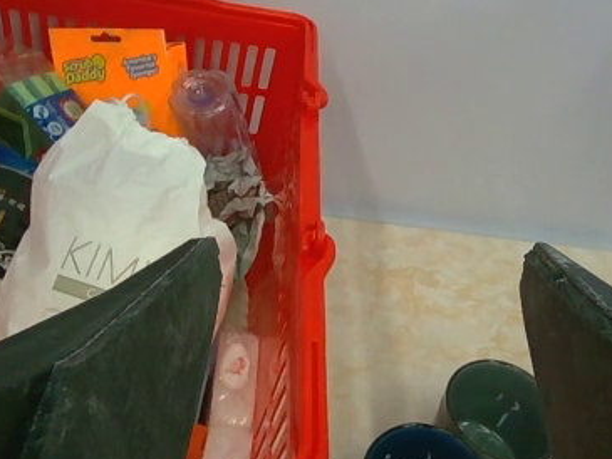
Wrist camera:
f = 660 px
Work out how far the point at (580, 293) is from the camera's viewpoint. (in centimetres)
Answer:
Approximately 11 cm.
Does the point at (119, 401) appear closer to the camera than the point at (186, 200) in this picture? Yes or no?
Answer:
Yes.
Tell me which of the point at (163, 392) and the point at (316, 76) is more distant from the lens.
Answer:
The point at (316, 76).
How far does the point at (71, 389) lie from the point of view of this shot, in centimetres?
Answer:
Approximately 8 cm.
